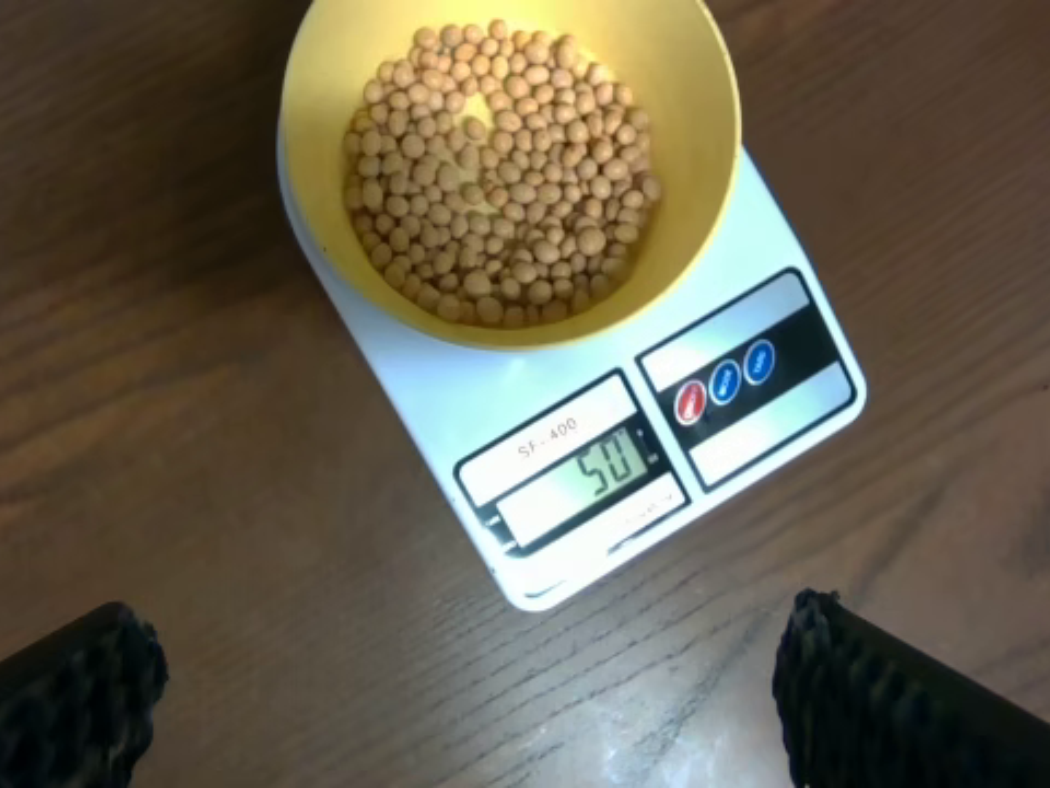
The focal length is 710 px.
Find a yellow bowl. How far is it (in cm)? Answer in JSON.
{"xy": [650, 36], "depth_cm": 21.4}
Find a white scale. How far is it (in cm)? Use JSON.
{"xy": [591, 438], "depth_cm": 24.4}
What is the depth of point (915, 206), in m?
0.277
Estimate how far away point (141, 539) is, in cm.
25.3
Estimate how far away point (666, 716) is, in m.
0.263
